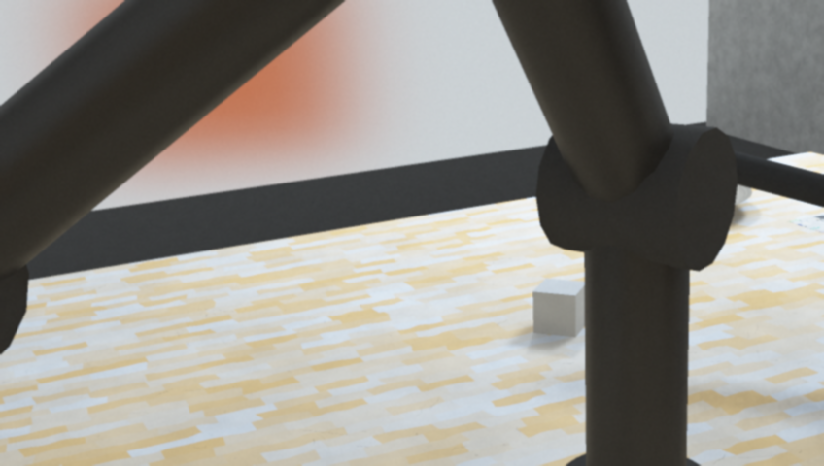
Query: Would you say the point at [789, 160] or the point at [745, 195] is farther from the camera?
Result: The point at [789, 160]
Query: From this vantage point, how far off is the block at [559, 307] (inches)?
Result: 33.5 in
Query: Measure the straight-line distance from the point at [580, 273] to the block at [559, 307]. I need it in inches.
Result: 5.9 in
